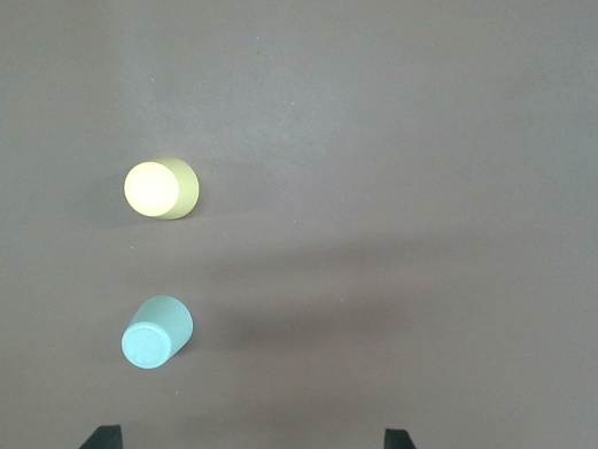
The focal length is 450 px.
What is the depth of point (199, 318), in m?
0.581
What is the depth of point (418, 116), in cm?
53.0
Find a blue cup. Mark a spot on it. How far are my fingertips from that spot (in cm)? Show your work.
Where the fingertips would meet: at (258, 439), depth ≈ 16.4 cm
Blue cup: at (161, 327), depth ≈ 50.0 cm
Ahead = object depth - fingertip depth = 50.0 - 16.4 = 33.6 cm
Right of the fingertips ≈ -13.1 cm
Down from the fingertips ≈ -0.3 cm
Straight-line distance = sqrt(ahead^2 + right^2 + down^2) = sqrt(33.6^2 + (-13.1)^2 + (-0.3)^2) = 36.1 cm
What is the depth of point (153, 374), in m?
0.597
